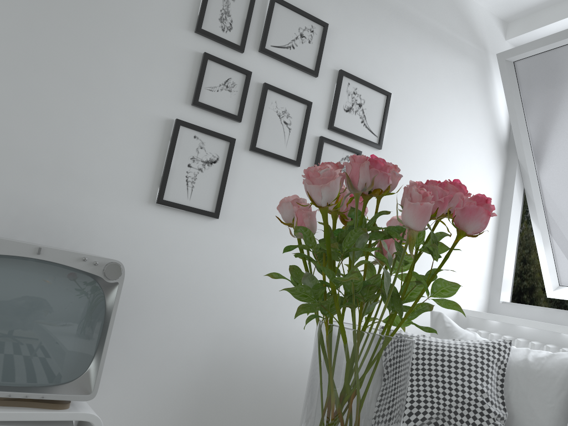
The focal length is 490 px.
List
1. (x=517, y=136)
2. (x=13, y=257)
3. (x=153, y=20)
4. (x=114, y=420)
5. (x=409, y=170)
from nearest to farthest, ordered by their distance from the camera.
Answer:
(x=13, y=257) < (x=114, y=420) < (x=153, y=20) < (x=409, y=170) < (x=517, y=136)

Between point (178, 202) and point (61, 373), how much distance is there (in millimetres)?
701

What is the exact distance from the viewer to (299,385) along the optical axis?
1.96m

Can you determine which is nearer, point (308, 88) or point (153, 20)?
point (153, 20)

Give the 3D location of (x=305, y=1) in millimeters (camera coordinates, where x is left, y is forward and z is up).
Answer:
(-88, 2024, 871)

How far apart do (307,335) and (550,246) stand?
150 cm

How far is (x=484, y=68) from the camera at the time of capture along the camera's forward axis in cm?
258

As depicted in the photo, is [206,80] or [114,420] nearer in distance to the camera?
[114,420]

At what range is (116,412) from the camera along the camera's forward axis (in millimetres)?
1605

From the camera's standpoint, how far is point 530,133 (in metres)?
2.53

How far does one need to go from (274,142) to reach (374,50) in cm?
69

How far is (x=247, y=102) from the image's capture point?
188 cm

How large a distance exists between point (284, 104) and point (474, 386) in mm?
1225

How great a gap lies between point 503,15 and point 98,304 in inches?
98.5

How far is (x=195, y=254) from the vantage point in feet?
5.76

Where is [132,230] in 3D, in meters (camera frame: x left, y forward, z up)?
(0.51, 1.65, -0.06)

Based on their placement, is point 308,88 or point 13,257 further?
point 308,88

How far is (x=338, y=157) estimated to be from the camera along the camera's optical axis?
2.07 meters

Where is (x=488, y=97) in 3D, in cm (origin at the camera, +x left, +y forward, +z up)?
(-108, 259, 61)

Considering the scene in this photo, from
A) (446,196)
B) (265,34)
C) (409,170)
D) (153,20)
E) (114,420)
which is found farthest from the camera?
(409,170)

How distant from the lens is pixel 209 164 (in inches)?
70.1

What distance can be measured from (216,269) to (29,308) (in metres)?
0.73

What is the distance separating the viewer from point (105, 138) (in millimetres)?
1612
